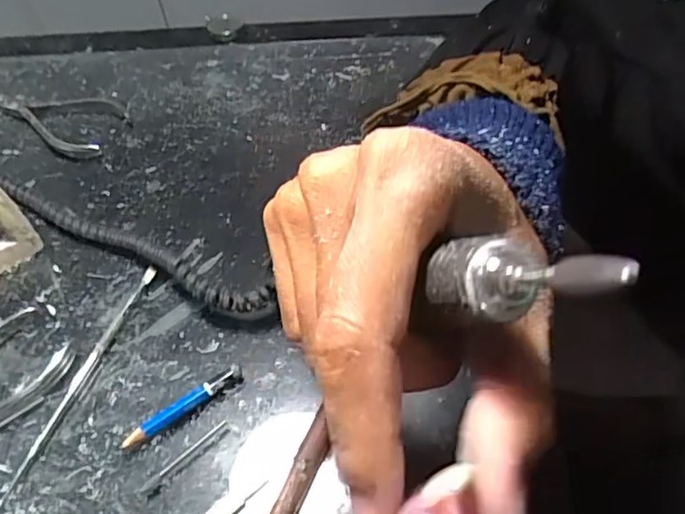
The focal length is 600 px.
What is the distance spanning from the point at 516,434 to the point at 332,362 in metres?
0.040

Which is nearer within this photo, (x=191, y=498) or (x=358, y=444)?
(x=358, y=444)

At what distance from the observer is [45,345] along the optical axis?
326 millimetres

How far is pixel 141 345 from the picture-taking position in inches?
12.73

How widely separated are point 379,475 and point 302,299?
0.177ft

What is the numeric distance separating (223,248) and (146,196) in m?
0.076

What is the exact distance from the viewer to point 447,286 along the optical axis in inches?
4.74

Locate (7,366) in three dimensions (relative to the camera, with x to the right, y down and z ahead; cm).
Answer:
(-18.5, 6.0, 32.0)

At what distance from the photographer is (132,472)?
0.280 m

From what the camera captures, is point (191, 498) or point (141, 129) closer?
point (191, 498)

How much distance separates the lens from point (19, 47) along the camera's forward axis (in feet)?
1.696

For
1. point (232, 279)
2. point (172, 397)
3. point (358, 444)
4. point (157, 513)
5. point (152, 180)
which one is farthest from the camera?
point (152, 180)

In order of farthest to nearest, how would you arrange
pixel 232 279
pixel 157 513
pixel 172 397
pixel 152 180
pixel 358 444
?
pixel 152 180 > pixel 232 279 > pixel 172 397 > pixel 157 513 > pixel 358 444

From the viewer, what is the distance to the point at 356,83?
17.81 inches

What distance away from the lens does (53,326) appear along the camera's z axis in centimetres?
33.2

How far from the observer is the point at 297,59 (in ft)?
1.557

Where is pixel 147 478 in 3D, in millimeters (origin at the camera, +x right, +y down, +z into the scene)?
(-92, 105, 278)

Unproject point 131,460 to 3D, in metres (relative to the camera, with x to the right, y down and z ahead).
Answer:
(-0.102, 0.098, 0.284)

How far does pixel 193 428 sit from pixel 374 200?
0.680ft

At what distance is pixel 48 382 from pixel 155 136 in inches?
7.77

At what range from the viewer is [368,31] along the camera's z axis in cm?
49.1

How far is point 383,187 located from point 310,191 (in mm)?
22
